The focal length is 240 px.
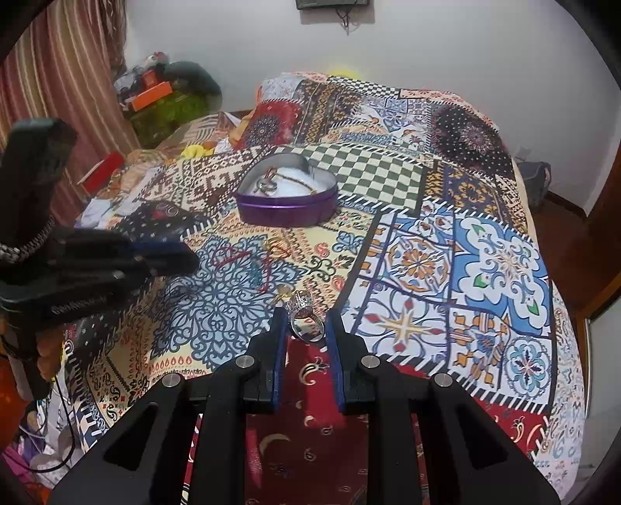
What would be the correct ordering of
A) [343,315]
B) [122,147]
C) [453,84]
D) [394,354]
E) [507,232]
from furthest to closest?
[122,147] → [453,84] → [507,232] → [343,315] → [394,354]

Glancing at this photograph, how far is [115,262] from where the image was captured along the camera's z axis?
11.1cm

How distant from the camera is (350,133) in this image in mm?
446

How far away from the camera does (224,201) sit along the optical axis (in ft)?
0.951

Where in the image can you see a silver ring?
(306,322)

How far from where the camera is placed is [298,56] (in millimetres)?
1060

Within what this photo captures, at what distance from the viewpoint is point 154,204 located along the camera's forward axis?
28.4cm

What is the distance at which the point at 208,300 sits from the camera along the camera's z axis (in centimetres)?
17.0

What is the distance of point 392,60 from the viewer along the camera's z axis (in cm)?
91.1

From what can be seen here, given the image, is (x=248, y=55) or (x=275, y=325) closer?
(x=275, y=325)

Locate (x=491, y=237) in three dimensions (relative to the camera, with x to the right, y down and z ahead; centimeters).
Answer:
(20.3, -2.1, 19.8)

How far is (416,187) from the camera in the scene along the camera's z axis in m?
0.260

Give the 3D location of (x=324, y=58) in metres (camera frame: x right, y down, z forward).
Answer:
(0.126, -1.149, 1.035)

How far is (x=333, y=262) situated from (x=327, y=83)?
0.688 metres

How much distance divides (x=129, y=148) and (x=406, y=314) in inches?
80.25

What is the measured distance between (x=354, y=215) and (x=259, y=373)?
0.635 feet

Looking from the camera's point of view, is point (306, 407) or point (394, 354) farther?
point (394, 354)

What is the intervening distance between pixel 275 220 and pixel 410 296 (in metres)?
0.139
